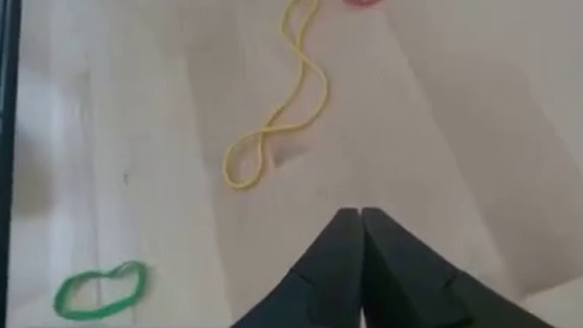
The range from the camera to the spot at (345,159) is 274 mm.
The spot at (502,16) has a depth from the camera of 260 mm.
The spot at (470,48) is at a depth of 263 mm.
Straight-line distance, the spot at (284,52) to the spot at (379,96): 79 mm.
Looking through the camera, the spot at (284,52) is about 323 mm away.
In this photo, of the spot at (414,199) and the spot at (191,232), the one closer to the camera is the spot at (414,199).
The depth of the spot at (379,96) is 278 mm.
